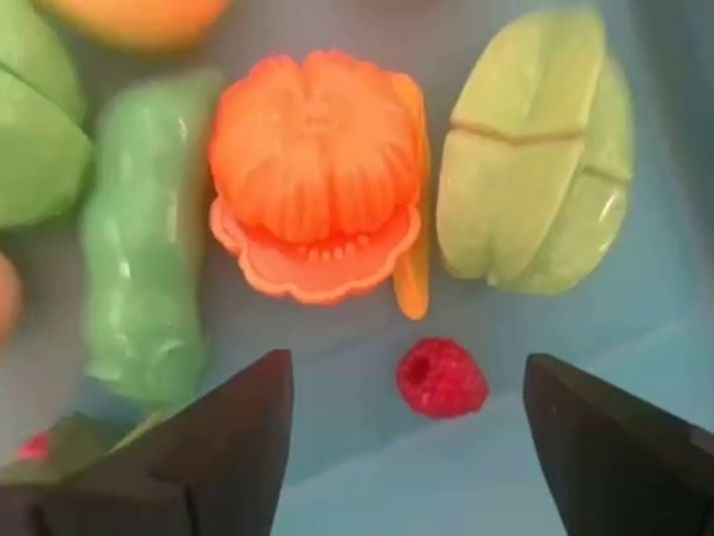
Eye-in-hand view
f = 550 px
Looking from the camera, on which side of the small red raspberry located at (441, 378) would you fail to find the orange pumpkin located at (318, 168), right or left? right
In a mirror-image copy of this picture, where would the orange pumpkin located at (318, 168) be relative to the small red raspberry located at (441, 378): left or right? right
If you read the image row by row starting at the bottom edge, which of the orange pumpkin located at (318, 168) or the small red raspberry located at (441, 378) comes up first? the small red raspberry
